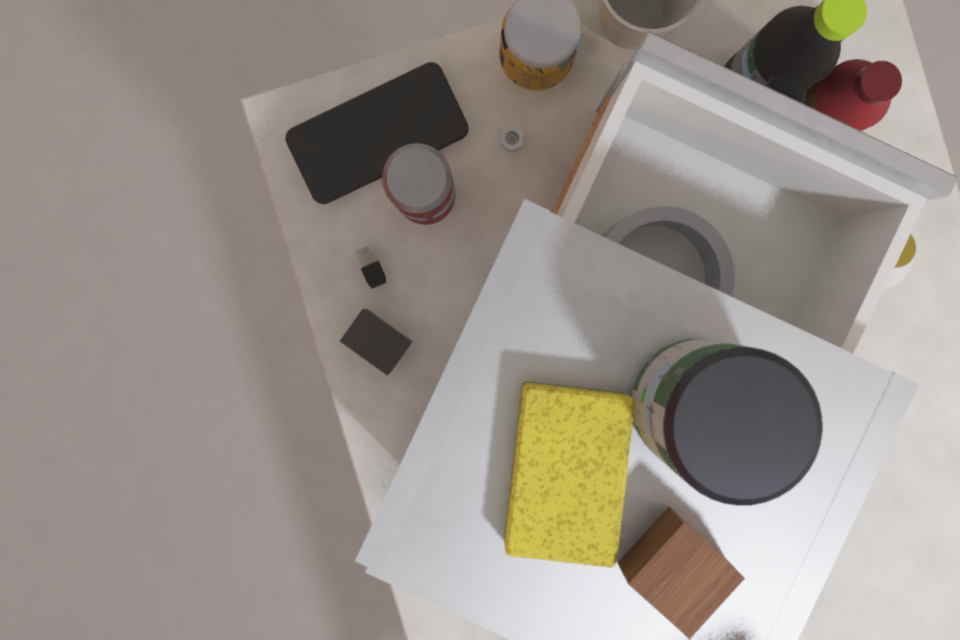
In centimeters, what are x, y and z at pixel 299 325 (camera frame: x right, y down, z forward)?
(-31.2, 0.9, 179.3)

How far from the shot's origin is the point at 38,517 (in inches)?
70.86

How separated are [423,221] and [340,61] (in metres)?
0.995

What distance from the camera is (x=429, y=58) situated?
91.8 cm

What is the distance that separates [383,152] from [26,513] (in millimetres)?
1230

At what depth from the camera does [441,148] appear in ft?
2.998

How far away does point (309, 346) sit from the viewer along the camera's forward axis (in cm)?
179.4

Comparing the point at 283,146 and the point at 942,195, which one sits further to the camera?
the point at 283,146

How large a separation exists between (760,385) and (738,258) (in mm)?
282

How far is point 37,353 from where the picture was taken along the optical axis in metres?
1.794

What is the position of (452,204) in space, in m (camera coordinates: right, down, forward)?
(-0.024, -0.100, 0.896)

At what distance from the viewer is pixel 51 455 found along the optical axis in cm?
179.7

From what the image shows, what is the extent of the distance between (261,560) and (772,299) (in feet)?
4.217

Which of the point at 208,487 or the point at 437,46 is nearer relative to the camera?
the point at 437,46

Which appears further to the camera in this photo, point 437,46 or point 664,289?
point 437,46

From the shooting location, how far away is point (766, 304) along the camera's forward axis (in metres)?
0.744

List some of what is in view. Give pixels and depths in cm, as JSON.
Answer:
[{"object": "can", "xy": [419, 183], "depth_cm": 78.7}]

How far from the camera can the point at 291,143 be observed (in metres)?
0.911
